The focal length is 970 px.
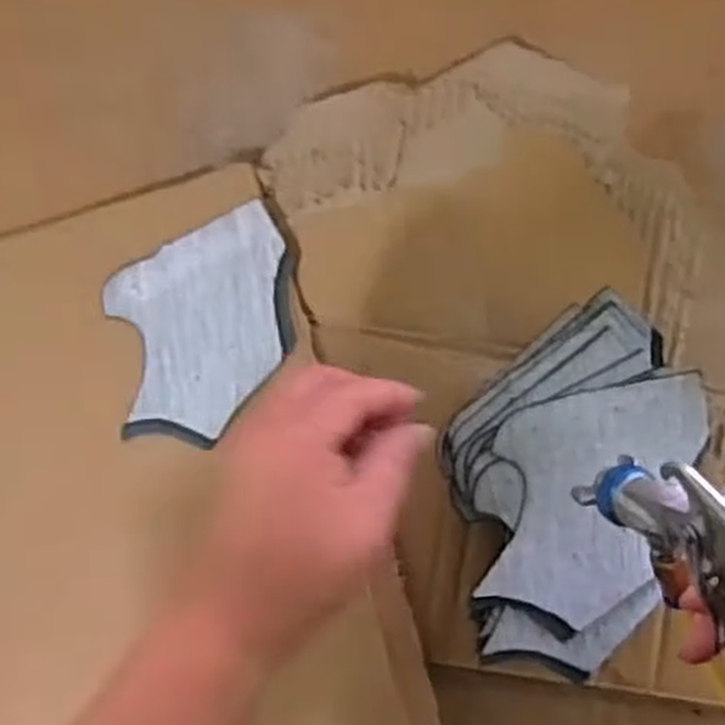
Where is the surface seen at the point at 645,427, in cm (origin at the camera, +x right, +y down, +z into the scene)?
(13.7, 3.1, 45.5)

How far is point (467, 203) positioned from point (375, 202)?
0.05 metres

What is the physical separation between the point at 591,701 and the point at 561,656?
0.11 meters

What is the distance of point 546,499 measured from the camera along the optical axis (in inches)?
17.92

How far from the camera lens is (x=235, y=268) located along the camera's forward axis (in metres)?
0.58

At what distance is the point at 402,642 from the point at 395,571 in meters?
0.04

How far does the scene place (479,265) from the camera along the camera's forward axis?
22.45 inches

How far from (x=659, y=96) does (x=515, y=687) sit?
1.198ft

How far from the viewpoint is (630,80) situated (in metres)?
0.59

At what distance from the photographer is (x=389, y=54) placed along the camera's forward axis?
611mm

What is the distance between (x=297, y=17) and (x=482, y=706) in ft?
1.40

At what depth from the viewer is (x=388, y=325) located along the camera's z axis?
1.879ft

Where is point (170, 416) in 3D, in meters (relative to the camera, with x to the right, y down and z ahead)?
(-0.103, 0.031, 0.571)

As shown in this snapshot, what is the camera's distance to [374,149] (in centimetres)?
58.3

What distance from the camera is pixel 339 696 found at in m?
0.55

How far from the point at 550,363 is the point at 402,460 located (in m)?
0.10

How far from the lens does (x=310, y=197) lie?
0.58m

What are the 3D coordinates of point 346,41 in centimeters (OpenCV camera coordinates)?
(-0.6, -19.4, 61.8)
